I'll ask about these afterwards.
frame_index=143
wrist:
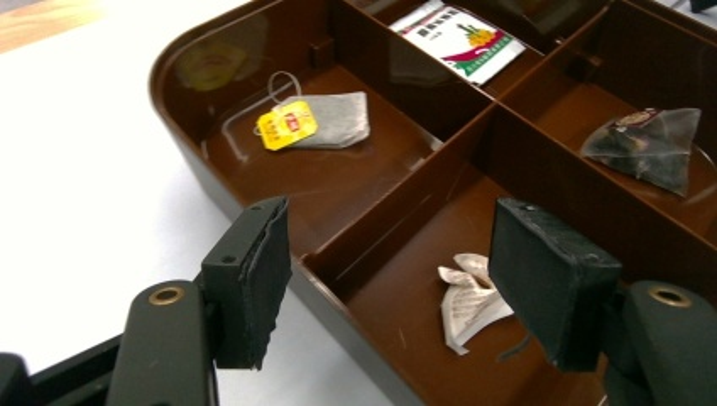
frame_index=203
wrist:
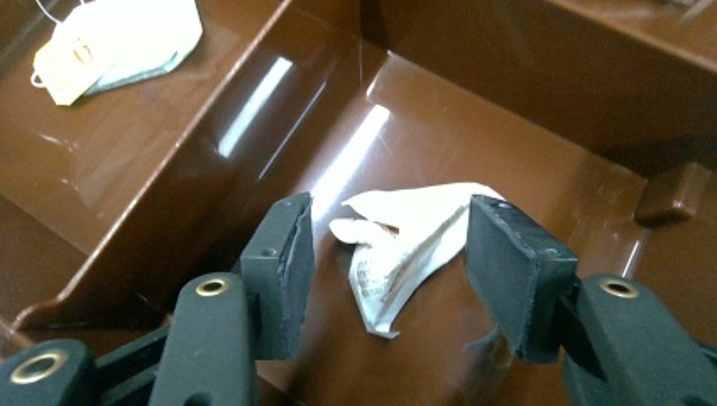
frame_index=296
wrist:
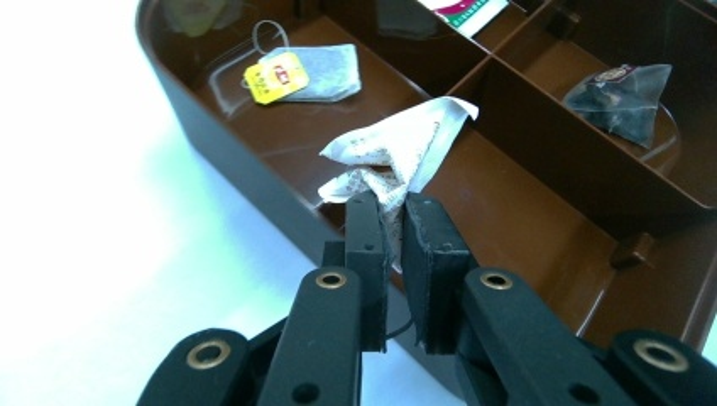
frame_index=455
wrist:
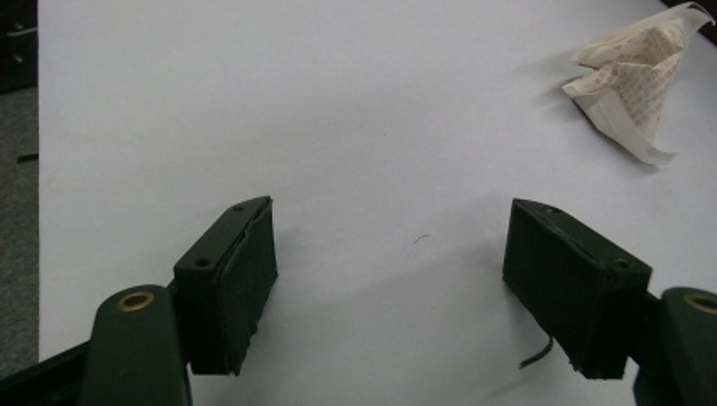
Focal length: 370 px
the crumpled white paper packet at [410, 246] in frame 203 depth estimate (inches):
4.3
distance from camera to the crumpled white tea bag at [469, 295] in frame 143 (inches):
6.4
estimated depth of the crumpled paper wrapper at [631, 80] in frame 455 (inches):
4.5
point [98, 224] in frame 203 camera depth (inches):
5.1
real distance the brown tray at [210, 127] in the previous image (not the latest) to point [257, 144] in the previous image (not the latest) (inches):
2.1
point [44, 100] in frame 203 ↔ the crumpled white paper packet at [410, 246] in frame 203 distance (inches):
5.9
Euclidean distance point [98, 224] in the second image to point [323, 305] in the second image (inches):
3.3
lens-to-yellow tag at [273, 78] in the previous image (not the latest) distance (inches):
8.2
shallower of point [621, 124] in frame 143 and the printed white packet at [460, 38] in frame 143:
point [621, 124] in frame 143
